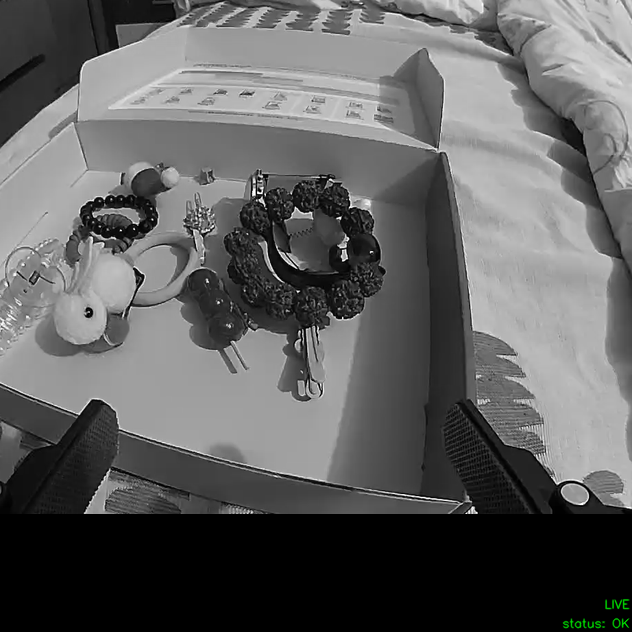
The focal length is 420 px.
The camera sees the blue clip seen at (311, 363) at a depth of 20.3 centimetres.
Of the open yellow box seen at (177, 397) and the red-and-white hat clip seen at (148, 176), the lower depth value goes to the open yellow box.
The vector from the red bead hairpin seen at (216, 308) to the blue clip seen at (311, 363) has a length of 6.1 centimetres.
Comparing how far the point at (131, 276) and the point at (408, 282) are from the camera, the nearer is the point at (131, 276).
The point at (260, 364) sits 21.6 centimetres from the camera.
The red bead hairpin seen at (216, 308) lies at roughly 22.4 centimetres from the camera.
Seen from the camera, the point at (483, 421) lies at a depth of 9.6 centimetres.
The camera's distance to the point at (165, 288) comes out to 23.7 centimetres.
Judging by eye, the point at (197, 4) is 86.0 centimetres from the camera.
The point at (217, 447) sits 18.0 centimetres from the camera.
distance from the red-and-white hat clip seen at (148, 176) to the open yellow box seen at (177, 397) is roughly 18.3 centimetres
